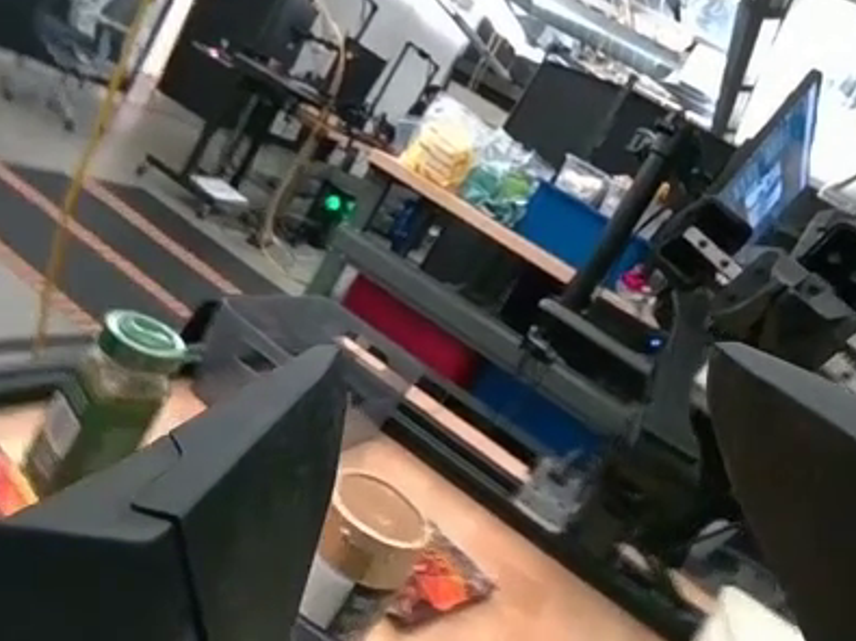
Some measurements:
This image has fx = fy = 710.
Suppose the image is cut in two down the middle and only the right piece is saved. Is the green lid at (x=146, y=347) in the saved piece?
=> no
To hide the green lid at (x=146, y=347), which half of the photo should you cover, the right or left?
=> left
